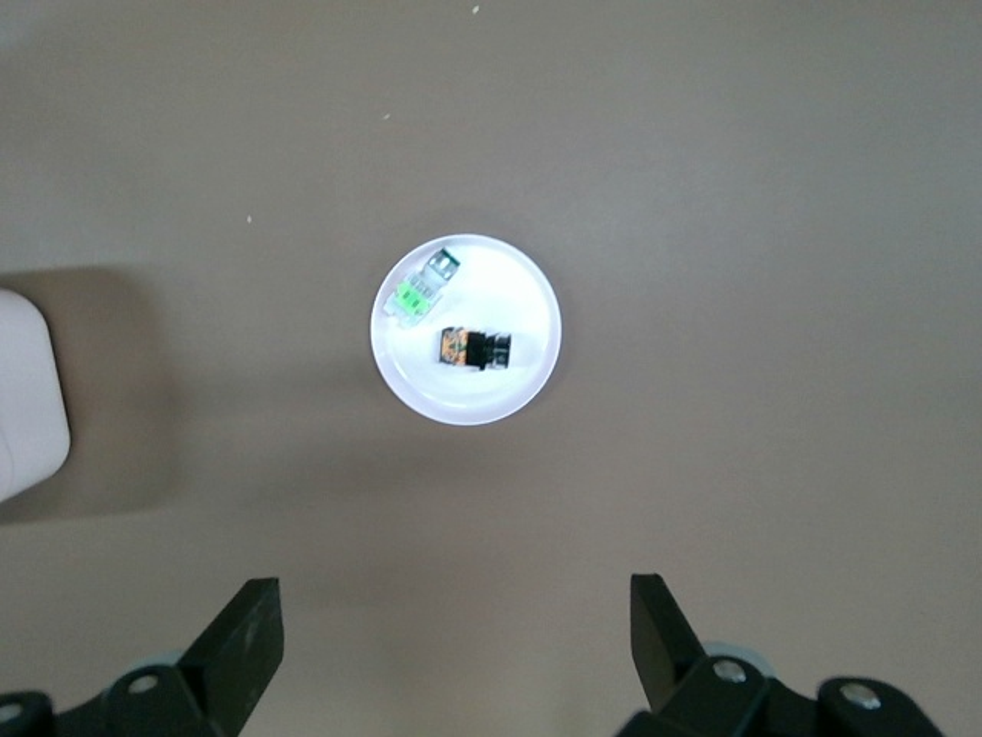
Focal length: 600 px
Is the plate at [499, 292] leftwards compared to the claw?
No

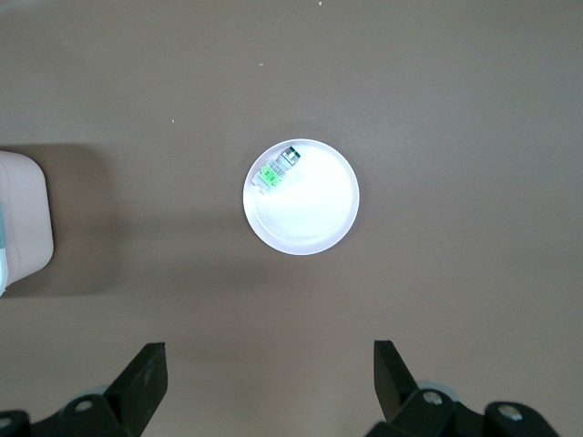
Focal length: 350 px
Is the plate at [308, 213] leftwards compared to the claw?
No

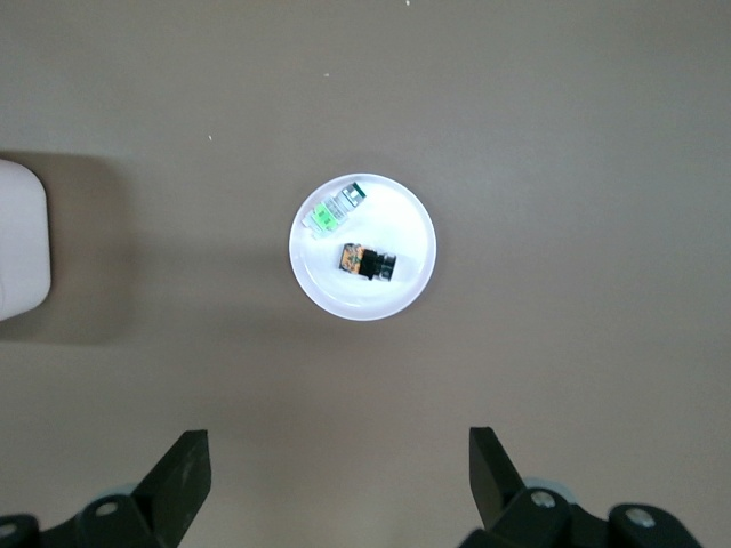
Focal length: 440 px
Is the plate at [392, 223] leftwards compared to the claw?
No

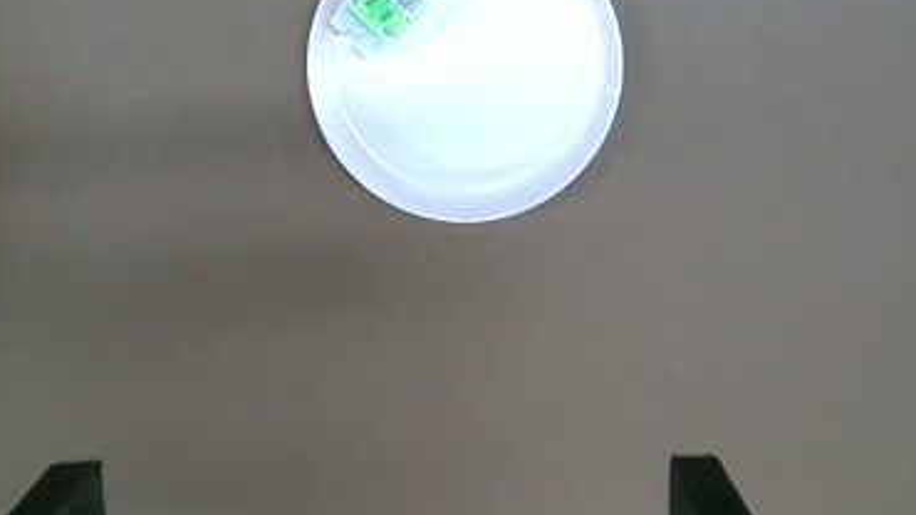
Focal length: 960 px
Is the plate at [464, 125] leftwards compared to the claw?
No

